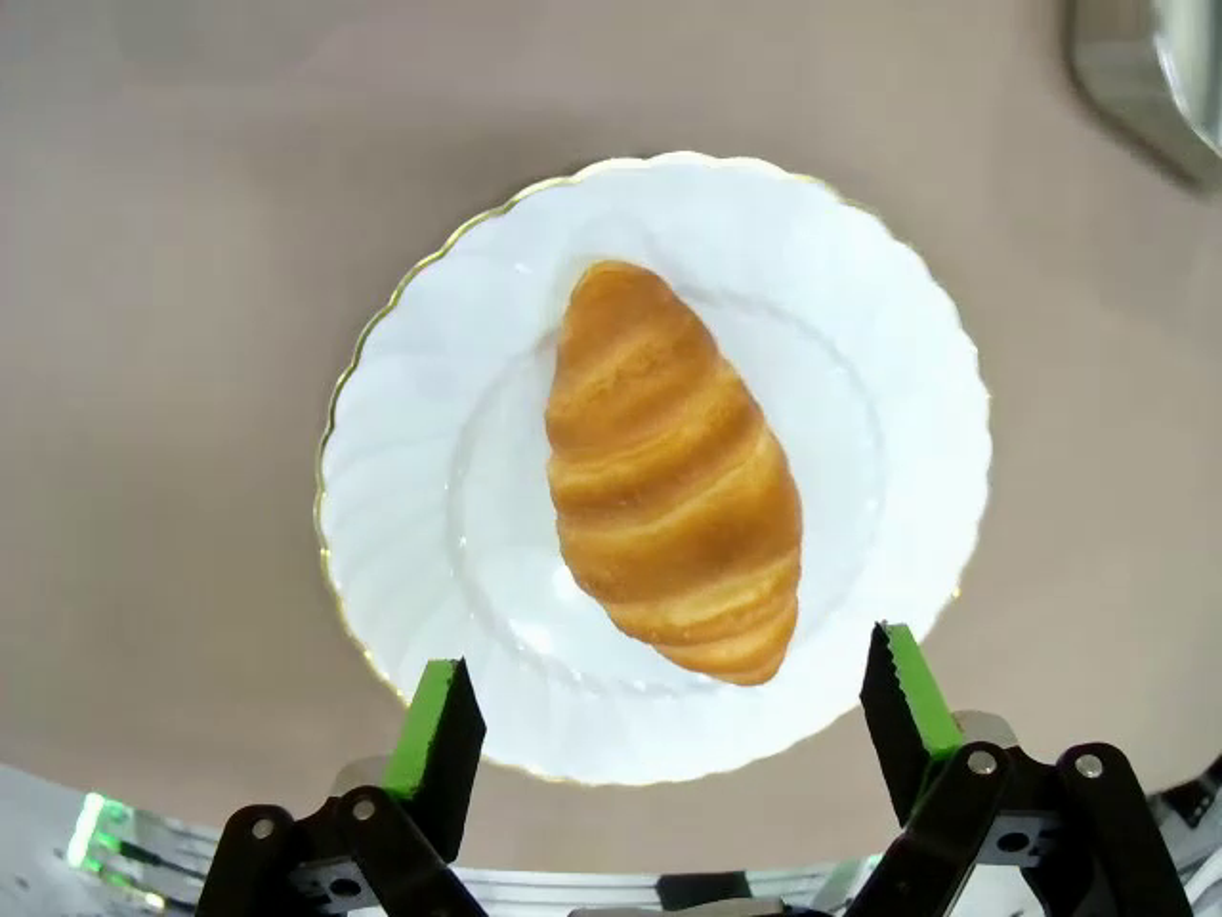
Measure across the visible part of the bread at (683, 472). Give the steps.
Real size ≈ 6.7 cm
Edges: (548, 472), (789, 472)
Size in pixels = 789 - 548 = 241 px
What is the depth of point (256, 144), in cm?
16.2
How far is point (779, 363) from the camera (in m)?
0.202
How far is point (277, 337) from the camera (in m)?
0.185
